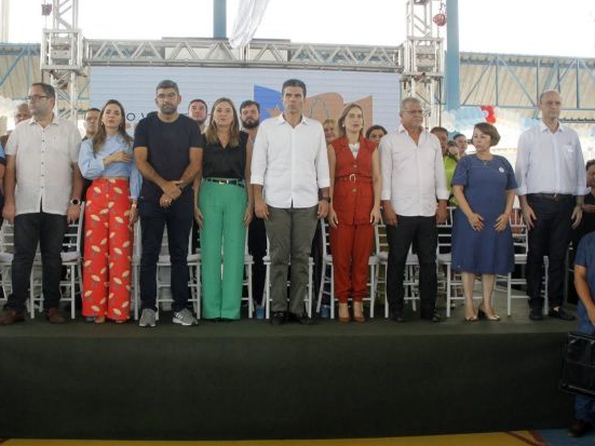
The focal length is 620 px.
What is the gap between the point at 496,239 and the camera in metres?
3.64

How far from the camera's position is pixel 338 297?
3477 mm

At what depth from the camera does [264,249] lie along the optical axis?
3.90 m

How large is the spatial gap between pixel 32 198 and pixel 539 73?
1368 centimetres

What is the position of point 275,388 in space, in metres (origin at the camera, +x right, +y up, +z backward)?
(-0.10, -0.78, -2.92)

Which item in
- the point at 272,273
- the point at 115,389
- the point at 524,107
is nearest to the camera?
the point at 115,389

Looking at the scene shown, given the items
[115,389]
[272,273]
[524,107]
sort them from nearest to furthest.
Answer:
[115,389] → [272,273] → [524,107]

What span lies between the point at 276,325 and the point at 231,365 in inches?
17.4

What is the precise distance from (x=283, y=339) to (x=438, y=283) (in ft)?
6.38

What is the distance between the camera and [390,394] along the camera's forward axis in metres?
3.02

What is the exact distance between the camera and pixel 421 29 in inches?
344

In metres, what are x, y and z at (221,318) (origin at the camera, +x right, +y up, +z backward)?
(-0.42, -0.53, -3.41)

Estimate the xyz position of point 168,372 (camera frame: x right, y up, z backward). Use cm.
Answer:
(-60, -70, -286)

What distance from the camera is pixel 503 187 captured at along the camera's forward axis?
369 cm

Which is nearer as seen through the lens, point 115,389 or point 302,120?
point 115,389

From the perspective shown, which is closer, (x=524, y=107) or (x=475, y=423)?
(x=475, y=423)

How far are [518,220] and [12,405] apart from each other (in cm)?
627

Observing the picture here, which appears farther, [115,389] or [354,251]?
[354,251]

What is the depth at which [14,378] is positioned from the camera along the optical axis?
110 inches

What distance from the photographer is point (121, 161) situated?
3.35 m

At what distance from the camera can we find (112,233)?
333cm

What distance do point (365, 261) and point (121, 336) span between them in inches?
55.4

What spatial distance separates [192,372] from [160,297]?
47.6 inches
